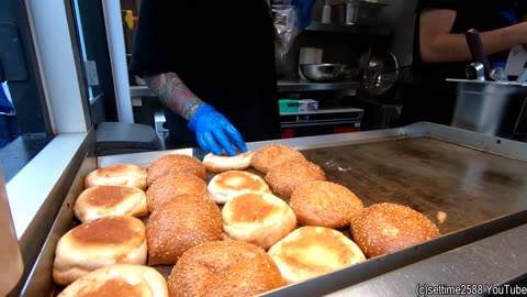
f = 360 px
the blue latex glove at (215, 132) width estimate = 0.11 meters
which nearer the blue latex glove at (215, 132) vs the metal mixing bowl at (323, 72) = the blue latex glove
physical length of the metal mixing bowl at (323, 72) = 0.27 meters
